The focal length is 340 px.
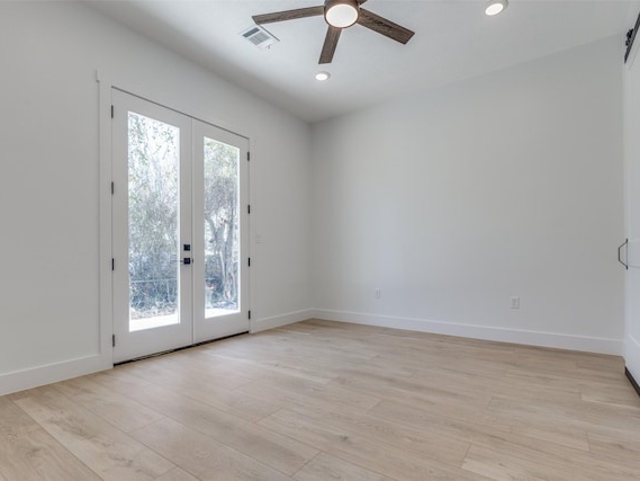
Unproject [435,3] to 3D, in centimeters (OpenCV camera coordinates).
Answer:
(95, -193, 276)

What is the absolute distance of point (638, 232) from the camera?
96.0 inches

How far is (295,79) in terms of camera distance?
407 cm

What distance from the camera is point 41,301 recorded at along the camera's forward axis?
265 cm

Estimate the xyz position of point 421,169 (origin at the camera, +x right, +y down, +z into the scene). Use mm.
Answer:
(1306, -910, 4338)

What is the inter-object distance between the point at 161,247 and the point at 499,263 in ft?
11.9

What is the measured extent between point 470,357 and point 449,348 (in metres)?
0.32

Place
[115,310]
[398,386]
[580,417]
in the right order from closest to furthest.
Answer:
[580,417]
[398,386]
[115,310]

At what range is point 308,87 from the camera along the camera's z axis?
426 cm

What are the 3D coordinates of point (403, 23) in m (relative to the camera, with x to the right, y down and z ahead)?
(0.74, -1.93, 3.01)

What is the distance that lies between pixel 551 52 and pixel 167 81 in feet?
13.0

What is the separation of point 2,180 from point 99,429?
1872 millimetres

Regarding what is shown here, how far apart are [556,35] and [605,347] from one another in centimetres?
300

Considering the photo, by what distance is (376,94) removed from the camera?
444cm

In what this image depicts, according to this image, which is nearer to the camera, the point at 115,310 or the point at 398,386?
the point at 398,386

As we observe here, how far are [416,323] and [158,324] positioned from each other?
2974mm

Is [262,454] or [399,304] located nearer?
[262,454]

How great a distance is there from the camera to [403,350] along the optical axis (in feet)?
11.3

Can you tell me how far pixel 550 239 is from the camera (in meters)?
3.47

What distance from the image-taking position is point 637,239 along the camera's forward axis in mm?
2459

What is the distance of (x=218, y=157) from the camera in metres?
4.06

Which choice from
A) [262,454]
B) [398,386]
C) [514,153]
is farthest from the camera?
[514,153]

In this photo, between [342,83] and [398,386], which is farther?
[342,83]
